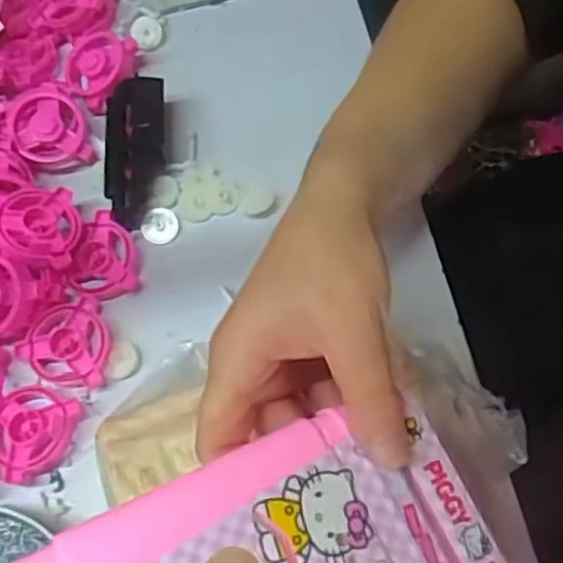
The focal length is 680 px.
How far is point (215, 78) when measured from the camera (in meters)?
0.488

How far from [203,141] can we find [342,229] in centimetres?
19.8

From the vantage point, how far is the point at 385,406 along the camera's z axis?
0.854 ft

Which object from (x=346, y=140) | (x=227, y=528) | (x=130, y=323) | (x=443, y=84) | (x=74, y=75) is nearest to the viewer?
(x=227, y=528)

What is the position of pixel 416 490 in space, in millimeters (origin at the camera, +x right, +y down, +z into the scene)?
(52, 81, 266)

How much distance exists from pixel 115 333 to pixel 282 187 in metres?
0.141

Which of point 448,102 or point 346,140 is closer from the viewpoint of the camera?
point 346,140

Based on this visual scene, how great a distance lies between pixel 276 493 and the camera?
0.825 feet

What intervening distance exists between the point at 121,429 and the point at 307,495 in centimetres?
14.3

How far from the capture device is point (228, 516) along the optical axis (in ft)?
0.803

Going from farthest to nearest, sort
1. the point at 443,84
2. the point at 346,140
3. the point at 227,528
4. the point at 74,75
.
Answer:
the point at 74,75 > the point at 443,84 > the point at 346,140 > the point at 227,528

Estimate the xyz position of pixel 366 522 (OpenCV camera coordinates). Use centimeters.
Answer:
(3.2, 9.0, 25.5)

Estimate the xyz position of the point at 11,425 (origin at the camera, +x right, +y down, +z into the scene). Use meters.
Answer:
(-0.151, 0.081, 0.382)

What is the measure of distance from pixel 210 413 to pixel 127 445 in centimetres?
11.6

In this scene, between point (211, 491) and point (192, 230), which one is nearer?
point (211, 491)

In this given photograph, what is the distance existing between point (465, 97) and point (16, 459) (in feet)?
1.030

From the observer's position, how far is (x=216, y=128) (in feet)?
1.538

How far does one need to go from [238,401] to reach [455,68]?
0.707ft

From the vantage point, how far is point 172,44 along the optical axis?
19.32 inches

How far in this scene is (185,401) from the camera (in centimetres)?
36.4

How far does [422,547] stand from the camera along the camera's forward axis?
25.8 centimetres

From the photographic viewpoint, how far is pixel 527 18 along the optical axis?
0.377m

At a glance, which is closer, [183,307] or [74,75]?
[183,307]
